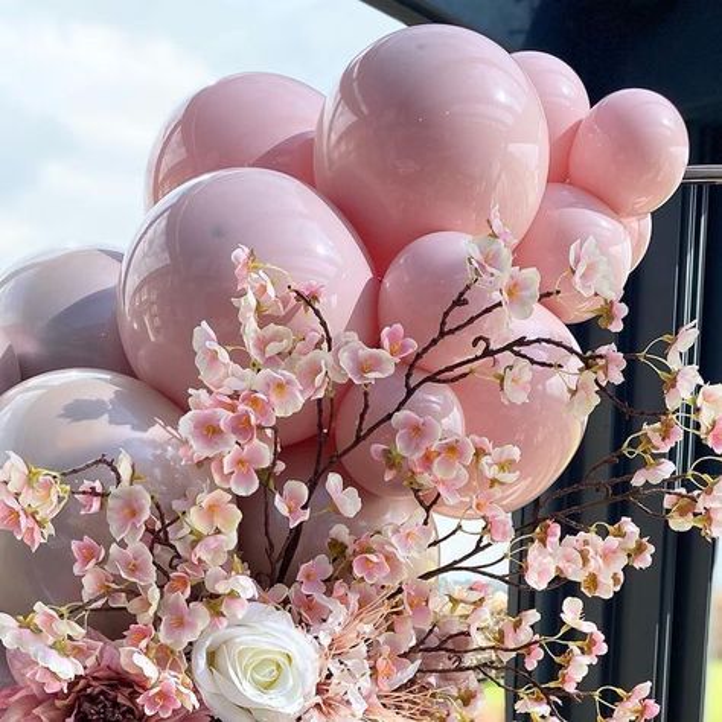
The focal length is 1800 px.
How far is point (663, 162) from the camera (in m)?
1.837
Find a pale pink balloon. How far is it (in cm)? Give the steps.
Pixel: (207, 277)
Edge pixels: (119, 314), (351, 232)
Size in pixels = sqrt((351 - 119)^2 + (314 - 232)^2) = 246 px
Physical size: about 22.6 cm
Depth = focal length * physical size / size in pixels = 1800 * 22.6 / 246 = 165.4 cm
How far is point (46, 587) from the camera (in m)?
1.595
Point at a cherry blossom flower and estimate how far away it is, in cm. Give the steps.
Pixel: (591, 270)
Edge pixels: (578, 241), (606, 299)
Size in pixels = sqrt((606 - 578)^2 + (299 - 241)^2) = 64 px
Physical size: about 5.6 cm
Depth = focal length * physical size / size in pixels = 1800 * 5.6 / 64 = 157.5 cm
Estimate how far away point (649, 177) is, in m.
1.838
